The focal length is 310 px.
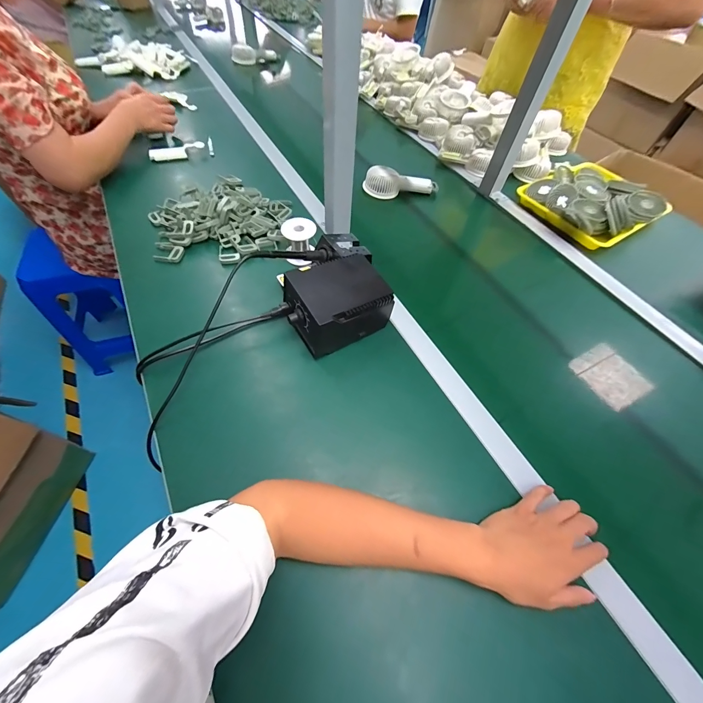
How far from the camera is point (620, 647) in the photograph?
328 millimetres

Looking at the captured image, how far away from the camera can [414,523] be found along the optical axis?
33.1 cm

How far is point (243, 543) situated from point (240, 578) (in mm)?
26

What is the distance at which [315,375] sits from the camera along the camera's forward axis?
0.523 m

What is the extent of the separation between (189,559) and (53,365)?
1.505 m

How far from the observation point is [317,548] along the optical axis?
32.4cm

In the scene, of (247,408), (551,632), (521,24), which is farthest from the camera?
(521,24)

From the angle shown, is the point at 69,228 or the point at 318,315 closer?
the point at 318,315

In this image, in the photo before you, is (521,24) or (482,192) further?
(521,24)

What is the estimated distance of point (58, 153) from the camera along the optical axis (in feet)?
2.061

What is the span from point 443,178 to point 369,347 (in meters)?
0.645

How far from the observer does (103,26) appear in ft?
4.281

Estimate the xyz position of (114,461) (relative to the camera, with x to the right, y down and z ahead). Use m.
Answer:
(-0.848, 0.392, 1.108)

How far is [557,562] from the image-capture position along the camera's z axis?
1.089 feet

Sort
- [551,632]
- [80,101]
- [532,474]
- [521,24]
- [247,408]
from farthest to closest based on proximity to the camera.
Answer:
[521,24], [80,101], [247,408], [532,474], [551,632]

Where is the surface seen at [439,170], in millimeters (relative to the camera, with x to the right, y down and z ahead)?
(251, -516, 885)

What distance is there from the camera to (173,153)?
767mm

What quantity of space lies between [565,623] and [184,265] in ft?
2.514

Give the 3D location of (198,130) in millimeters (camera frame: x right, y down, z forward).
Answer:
(-467, -676, 947)

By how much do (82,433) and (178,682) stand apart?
1.255 m

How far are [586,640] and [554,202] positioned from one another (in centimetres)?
79.4

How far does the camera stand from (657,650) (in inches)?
13.34

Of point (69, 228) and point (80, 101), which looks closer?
point (80, 101)
